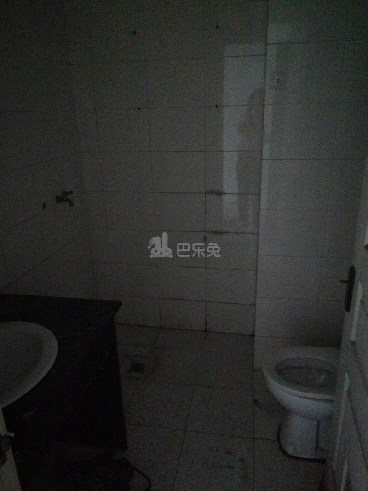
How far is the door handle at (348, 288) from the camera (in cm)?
117.3
